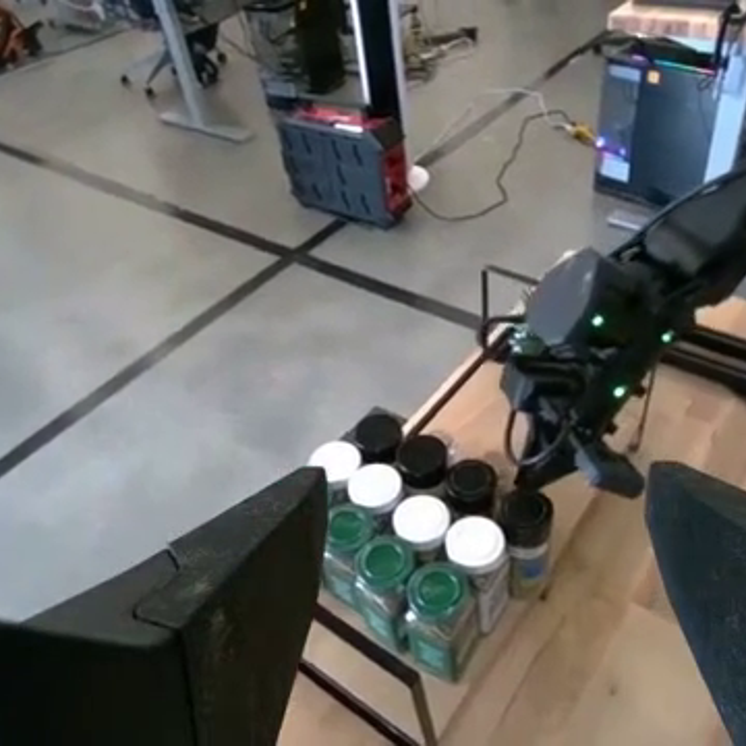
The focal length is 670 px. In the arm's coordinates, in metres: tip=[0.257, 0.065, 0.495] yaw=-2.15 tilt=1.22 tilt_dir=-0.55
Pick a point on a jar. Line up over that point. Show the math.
Jar: pixel (440, 618)
Spot straight below the gripper: below the image
Offset right in the image ≈ -0.022 m
Offset up in the image ≈ 0.182 m
Image right, in the arm's axes = (cos(yaw), sin(yaw)) = (cos(-2.15), sin(-2.15)) = (-0.547, -0.837)
Image up, in the arm's axes = (-sin(yaw), cos(yaw)) = (0.837, -0.547)
Move = offset right × image right + offset up × image up = -0.022 × (-0.547, -0.837) + 0.182 × (0.837, -0.547) = (0.164, -0.081) m
Target = tip + move = (0.257, 0.065) + (0.164, -0.081) = (0.421, -0.016) m
Distance to move = √(0.164² + (-0.081)²) = 0.183 m
Lined up to begin with (within 0.02 m)? 0.183 ≥ 0.02, so no
